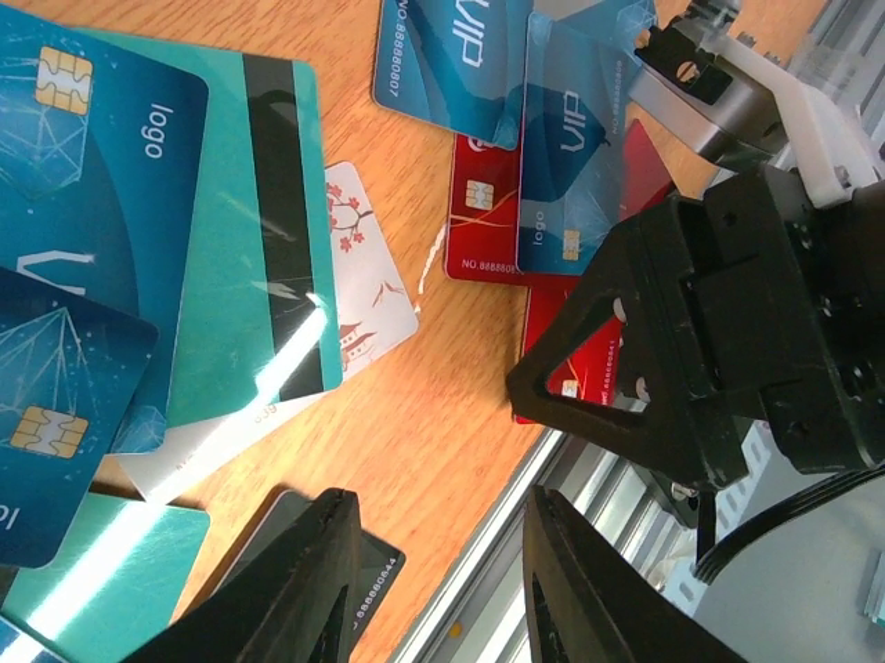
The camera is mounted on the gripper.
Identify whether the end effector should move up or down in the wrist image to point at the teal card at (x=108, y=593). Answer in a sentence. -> Shift down, then it points at the teal card at (x=108, y=593).
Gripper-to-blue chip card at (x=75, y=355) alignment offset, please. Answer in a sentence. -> The move is 7.5cm left and 1.9cm up.
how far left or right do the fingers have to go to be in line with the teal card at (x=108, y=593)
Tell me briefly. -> Something like 7.6cm left.
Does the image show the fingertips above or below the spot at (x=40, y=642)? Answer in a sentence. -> The fingertips appear above the spot at (x=40, y=642) in the image.
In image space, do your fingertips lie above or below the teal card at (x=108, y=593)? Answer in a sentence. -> In the frame, the fingertips are above the teal card at (x=108, y=593).
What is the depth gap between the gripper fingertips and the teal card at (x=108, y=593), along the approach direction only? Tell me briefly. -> 1.1cm ahead.
